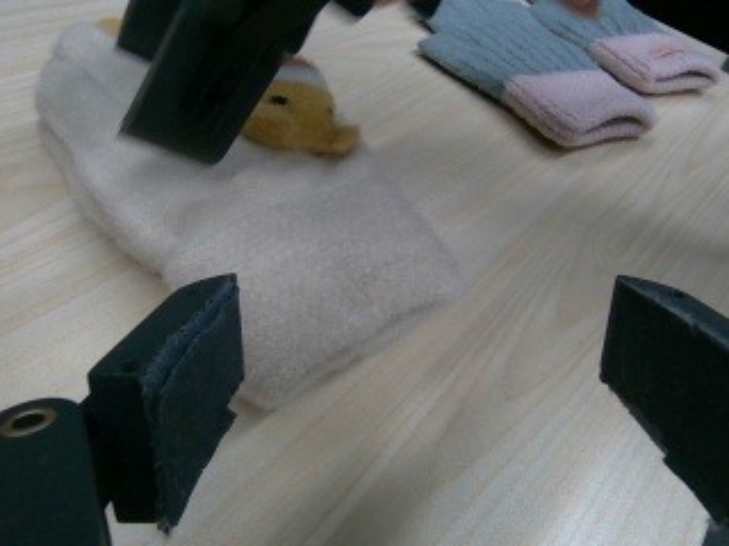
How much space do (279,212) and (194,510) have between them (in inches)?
3.24

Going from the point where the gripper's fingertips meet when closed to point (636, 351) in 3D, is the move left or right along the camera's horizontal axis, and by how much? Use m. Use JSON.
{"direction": "right", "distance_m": 0.035}

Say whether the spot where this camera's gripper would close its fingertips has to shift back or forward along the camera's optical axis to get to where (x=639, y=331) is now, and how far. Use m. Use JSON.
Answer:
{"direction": "back", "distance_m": 0.028}

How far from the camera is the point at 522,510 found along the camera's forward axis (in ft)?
0.46

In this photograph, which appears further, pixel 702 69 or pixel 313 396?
pixel 702 69

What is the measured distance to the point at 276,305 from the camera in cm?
12.3

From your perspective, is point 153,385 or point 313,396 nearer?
point 153,385

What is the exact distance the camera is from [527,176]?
24.0 cm

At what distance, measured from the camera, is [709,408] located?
0.07 metres

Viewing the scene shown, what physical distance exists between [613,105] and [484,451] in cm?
20.2

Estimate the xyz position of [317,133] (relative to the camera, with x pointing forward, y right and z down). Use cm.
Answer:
(16.1, -1.5, -4.5)

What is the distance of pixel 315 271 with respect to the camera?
0.439ft

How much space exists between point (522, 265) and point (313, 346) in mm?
112

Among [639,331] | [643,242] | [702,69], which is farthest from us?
[702,69]

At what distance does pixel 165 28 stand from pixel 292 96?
0.04 metres

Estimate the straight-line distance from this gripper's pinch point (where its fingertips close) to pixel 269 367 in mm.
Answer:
39

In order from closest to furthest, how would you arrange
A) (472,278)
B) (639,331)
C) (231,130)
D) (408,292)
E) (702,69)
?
(639,331)
(231,130)
(408,292)
(472,278)
(702,69)

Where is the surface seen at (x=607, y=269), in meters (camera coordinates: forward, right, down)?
(0.207, 0.103, -0.001)

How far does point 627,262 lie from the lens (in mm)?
212

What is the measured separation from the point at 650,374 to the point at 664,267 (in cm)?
15.6

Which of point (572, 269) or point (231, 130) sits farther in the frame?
point (572, 269)

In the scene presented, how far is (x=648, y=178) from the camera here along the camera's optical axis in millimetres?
255

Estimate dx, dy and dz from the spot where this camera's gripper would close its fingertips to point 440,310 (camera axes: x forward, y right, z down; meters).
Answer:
(0.066, 0.014, 0.006)

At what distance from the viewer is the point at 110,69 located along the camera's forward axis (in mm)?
177

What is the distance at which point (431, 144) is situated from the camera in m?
0.24

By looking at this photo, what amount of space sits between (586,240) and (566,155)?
0.06 meters

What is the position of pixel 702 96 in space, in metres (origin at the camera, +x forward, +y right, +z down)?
(0.327, 0.230, -0.120)
